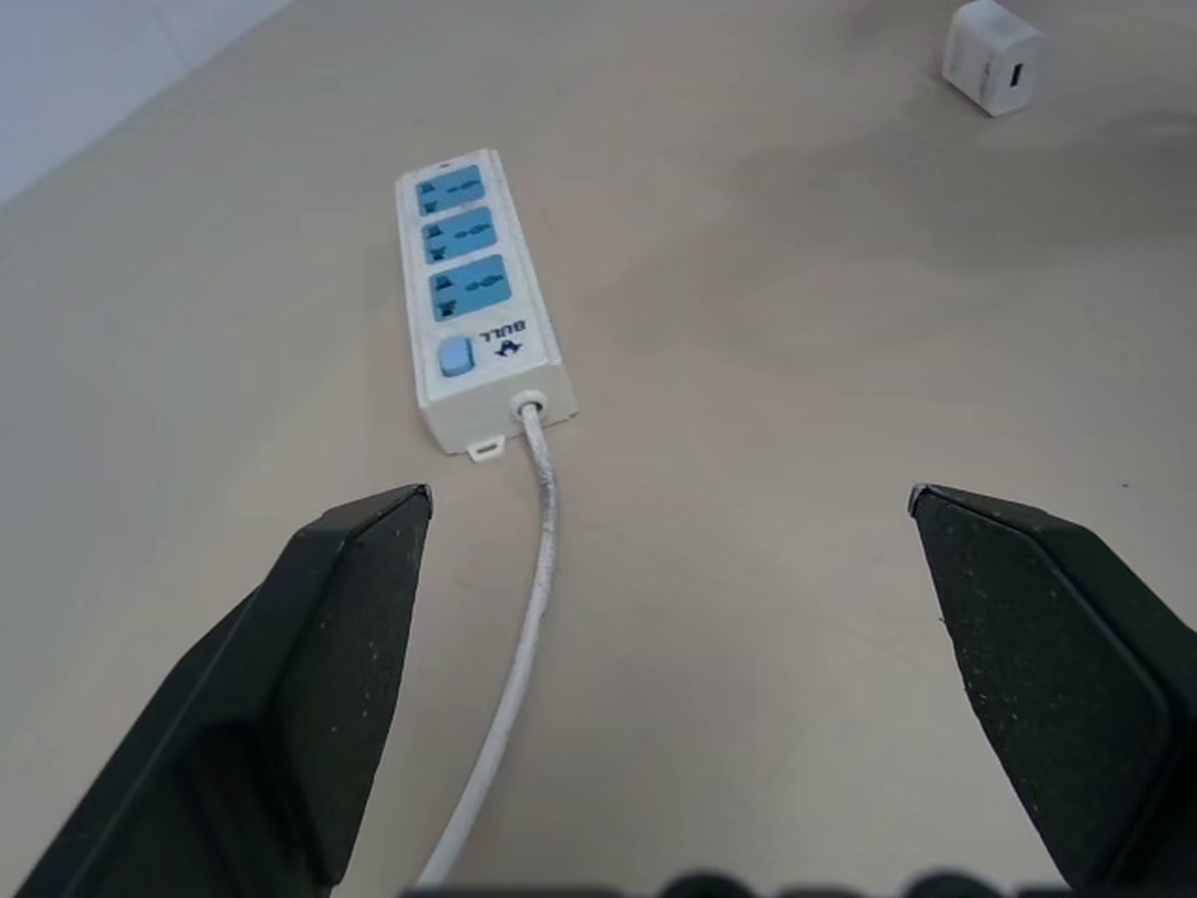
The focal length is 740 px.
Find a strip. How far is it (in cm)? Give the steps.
Position in the image: (472, 300)
Edge pixels: (408, 327), (538, 288)
Size in the image = sqrt((538 - 408)^2 + (327 - 288)^2) = 136 px
Physical size ≈ 5.3 cm
Depth = focal length * physical size / size in the image = 740 * 5.3 / 136 = 28.8 cm
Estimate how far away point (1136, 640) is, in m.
0.063
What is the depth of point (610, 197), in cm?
38.3
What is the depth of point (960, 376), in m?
0.269
